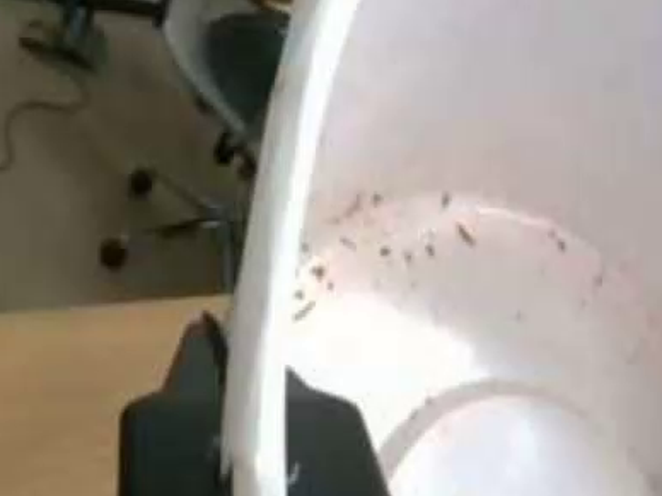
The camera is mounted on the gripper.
Q: Is it the case that the surface at (253,89) lies farther from the camera than the surface at (161,179)? Answer in JSON.
A: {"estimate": false}
Q: When you look at this picture and think about how far things are from the camera, which would you say is nearer, the surface at (2,241) or the surface at (111,106)? Answer in JSON.
A: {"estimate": "surface at (2,241)"}
Q: Estimate the distance between the camera and the surface at (113,147). Answer in feet. Answer in JSON.
A: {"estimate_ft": 9.1}
Q: So how far away from us is the surface at (125,263) in this picture? Answer in feet. Answer in JSON.
A: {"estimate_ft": 7.7}
Q: What's the depth of the surface at (86,179) in this frame? Answer in feet. Answer in JSON.
A: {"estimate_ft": 8.4}
